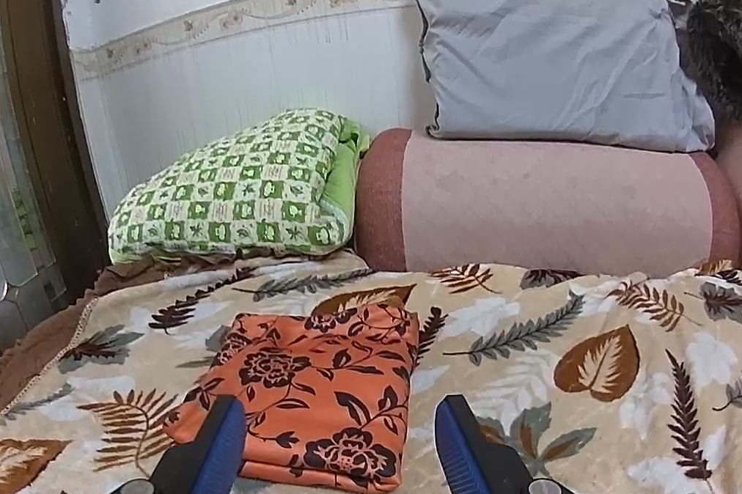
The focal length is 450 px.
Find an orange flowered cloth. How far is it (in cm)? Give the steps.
Position in the image: (321, 387)
Edges: (203, 376), (408, 402)
Apparent size = sqrt((408 - 203)^2 + (402 - 376)^2) = 207 px
Actual size: about 21.9 cm
Distance from the camera = focal length * actual size / apparent size = 450 * 21.9 / 207 = 47.6 cm
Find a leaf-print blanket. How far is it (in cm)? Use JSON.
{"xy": [635, 390], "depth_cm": 45.1}
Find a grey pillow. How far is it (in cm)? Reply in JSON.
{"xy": [529, 59], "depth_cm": 75.8}
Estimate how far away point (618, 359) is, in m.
0.50
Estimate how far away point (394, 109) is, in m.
1.01
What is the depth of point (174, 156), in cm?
122.8
